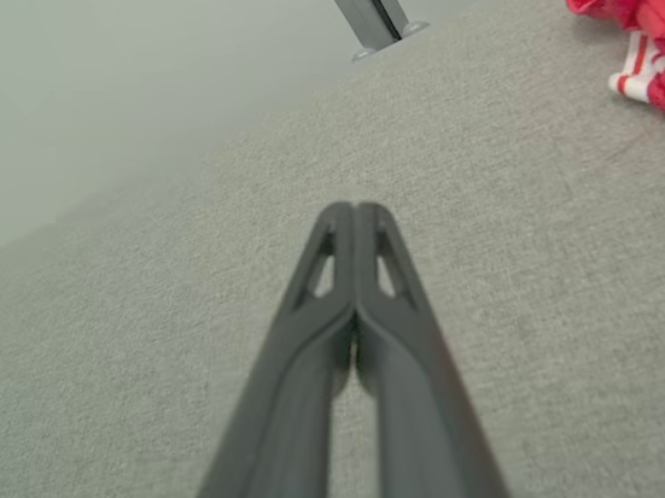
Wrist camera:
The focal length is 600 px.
Which one is less deep in the scene, the point at (645,305) or the point at (145,74)?
The point at (645,305).
Hey, which is nearer the camera, the point at (598,321) or the point at (122,5)?
The point at (598,321).
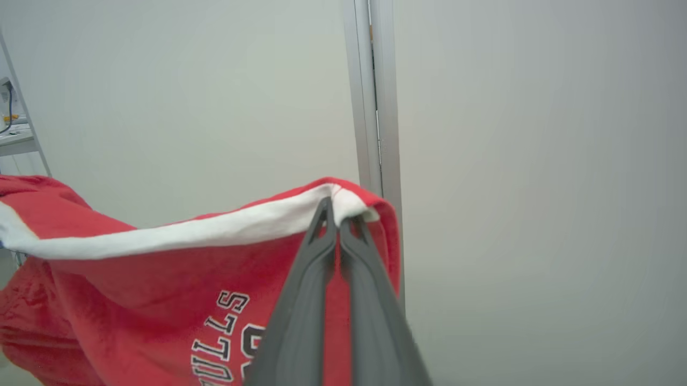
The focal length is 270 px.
Which one is less deep in the scene, the point at (568,292) or the point at (495,97)?
The point at (495,97).
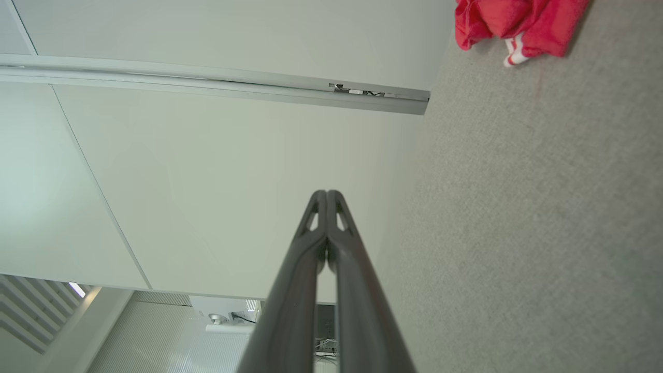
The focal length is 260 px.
Which one is less deep in the scene, the point at (409,199) or the point at (443,125)?
The point at (443,125).
